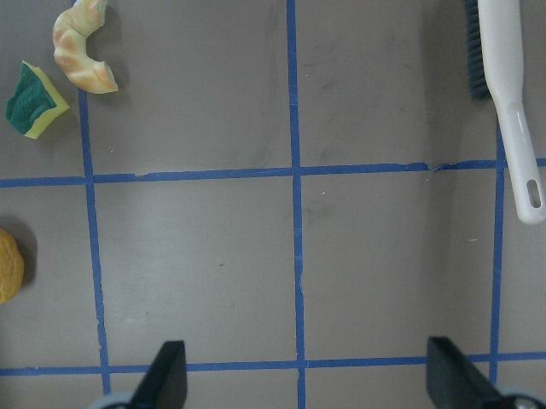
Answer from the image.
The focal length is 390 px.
Estimate the camera's range to the handle. Close to 38.2 cm.
For the handle, what's the left/right correction for the gripper? 23.1 cm right, roughly.
Gripper-frame vertical error to the handle? Target offset 5.9 cm up.
